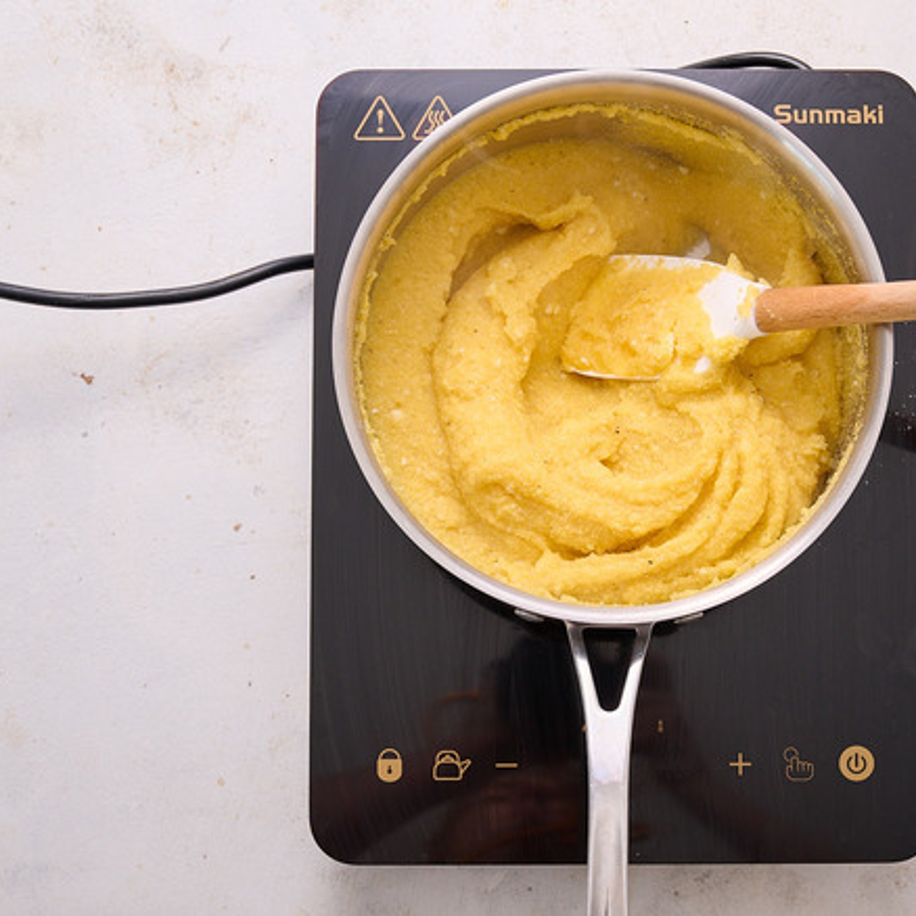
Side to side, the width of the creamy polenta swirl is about 21.5 centimetres.
